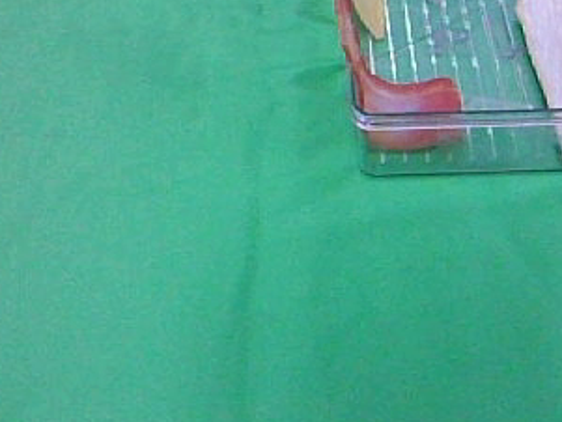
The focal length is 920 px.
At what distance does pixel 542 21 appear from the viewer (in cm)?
46.3

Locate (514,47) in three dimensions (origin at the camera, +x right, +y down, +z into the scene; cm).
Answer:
(12.7, -8.9, 49.0)

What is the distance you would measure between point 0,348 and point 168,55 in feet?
0.591

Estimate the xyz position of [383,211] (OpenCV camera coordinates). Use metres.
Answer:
(0.048, 0.000, 0.434)

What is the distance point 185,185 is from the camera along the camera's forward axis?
0.446 m

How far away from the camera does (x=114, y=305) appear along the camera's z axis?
411mm

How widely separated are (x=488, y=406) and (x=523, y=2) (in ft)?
0.744

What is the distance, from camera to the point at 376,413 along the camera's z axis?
1.241 feet

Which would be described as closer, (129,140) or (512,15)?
(129,140)

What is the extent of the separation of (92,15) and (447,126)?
218 millimetres

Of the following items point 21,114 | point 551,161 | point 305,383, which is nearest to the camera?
point 305,383

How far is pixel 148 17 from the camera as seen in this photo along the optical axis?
1.687ft

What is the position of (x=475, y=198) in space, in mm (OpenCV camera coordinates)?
(93, -6, 436)

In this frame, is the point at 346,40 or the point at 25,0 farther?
the point at 25,0

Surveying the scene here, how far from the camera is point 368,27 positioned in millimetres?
484

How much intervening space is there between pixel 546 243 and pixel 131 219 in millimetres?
192

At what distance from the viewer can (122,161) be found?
0.457 meters

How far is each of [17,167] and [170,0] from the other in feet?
0.441

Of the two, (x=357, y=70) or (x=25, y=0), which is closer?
(x=357, y=70)

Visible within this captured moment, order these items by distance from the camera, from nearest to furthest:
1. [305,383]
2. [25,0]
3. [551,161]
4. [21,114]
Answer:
[305,383] → [551,161] → [21,114] → [25,0]

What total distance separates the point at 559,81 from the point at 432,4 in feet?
0.335

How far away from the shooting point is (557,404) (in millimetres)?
377

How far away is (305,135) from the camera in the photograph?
46.2 centimetres
